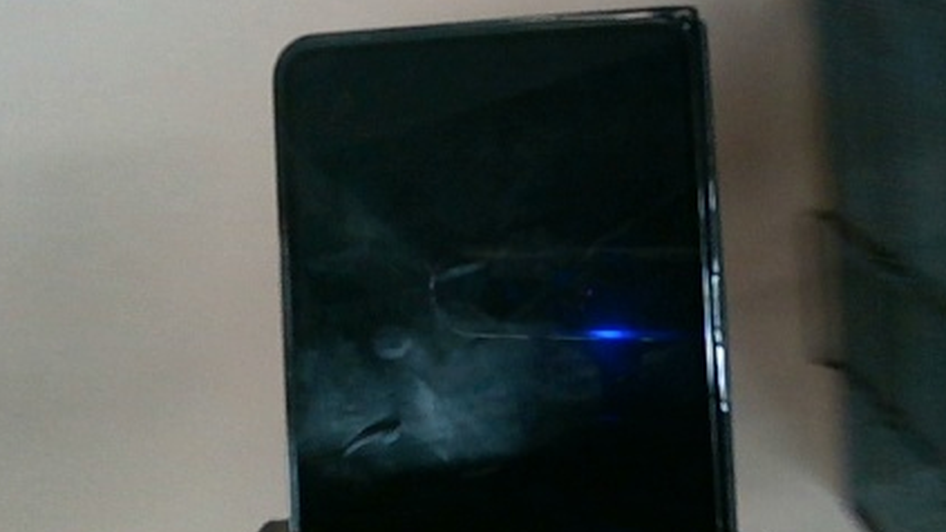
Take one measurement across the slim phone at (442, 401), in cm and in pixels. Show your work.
True size ≈ 7.3 cm
Edges: (287, 407), (725, 391)
Apparent size = √((725 − 287)² + (407 − 391)²) = 438 px
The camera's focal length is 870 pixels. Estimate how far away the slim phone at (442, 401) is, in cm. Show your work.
Depth = focal length × true size / apparent size = 870 × 7.3 / 438 = 14.5 cm
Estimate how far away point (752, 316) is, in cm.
45.7
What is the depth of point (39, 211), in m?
0.357
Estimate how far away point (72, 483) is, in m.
0.401
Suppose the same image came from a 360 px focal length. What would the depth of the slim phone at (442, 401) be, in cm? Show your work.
Depth = focal length × true size / apparent size = 360 × 7.3 / 438 = 6.0 cm
